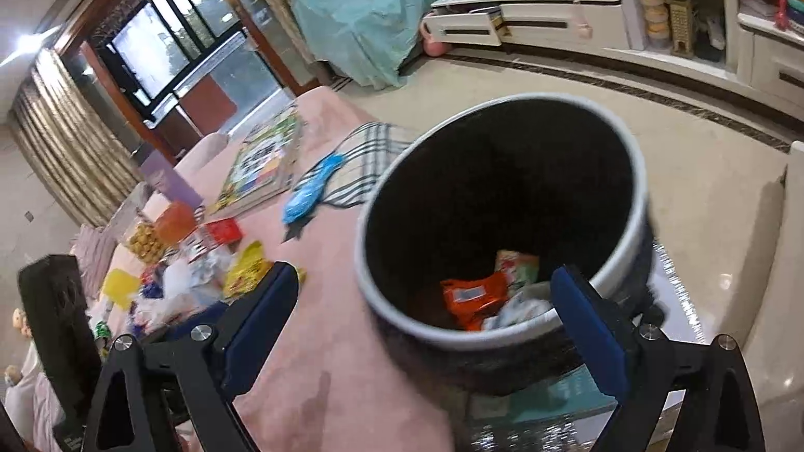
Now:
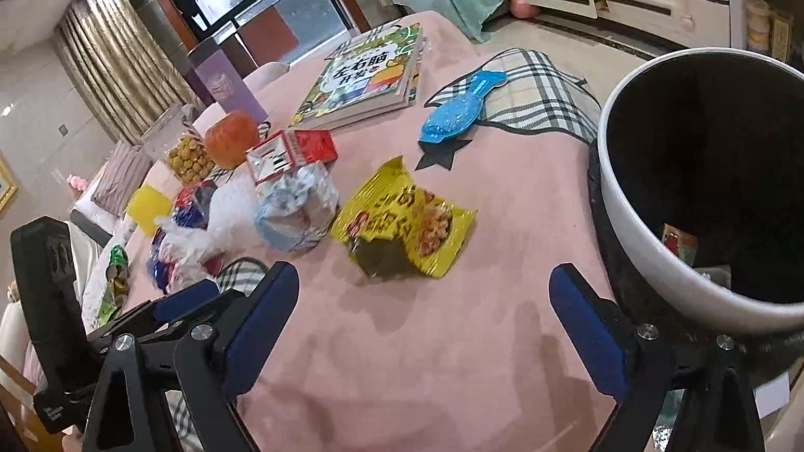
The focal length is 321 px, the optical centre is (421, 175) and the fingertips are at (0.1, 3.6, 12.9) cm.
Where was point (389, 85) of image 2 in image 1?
[273, 175]
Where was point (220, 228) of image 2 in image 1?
[171, 296]
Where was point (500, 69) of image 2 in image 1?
[344, 151]
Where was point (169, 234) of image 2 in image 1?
[139, 304]
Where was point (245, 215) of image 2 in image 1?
[184, 285]
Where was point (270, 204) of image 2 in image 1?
[196, 277]
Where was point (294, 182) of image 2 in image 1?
[206, 261]
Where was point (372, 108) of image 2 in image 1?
[261, 196]
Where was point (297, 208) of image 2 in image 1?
[209, 278]
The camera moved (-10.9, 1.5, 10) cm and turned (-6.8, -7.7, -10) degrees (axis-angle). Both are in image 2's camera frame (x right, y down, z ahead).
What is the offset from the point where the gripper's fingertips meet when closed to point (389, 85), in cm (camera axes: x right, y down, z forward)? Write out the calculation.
Match in image 1: (273, 175)
Lens distortion: too large to triangulate
Estimated depth ~ 32.0 cm
Right of the camera ~ -3.4 cm
Down from the camera ~ -9.2 cm
From the fingertips = (right, down, depth) - fingertips = (-3.4, -9.2, 32.0) - (0.1, 3.6, 12.9) = (-3.5, -12.8, 19.1) cm
Between the fingers? no
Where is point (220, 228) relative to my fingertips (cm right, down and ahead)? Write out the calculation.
Match in image 1: (171, 296)
Lens distortion: too large to triangulate
Estimated depth ~ 23.8 cm
Right of the camera ~ -17.7 cm
Down from the camera ~ 4.6 cm
From the fingertips = (right, down, depth) - fingertips = (-17.7, 4.6, 23.8) - (0.1, 3.6, 12.9) = (-17.8, 1.0, 10.9) cm
Between the fingers? no
